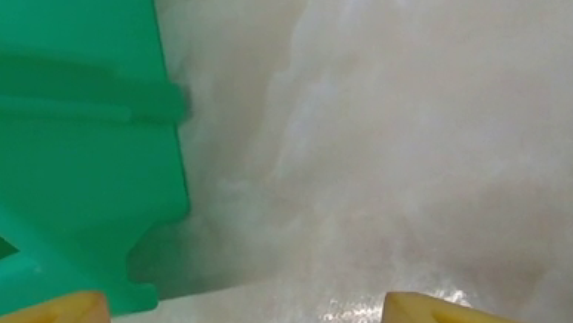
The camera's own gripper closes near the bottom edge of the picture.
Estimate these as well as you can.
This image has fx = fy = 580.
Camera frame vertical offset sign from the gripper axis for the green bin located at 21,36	Up.
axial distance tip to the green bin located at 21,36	2.8 inches.
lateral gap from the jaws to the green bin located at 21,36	2.2 inches left.
